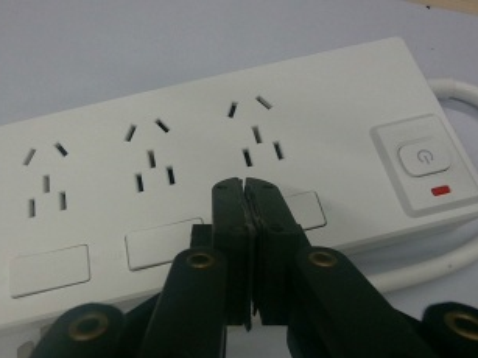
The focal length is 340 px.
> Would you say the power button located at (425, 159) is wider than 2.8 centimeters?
no
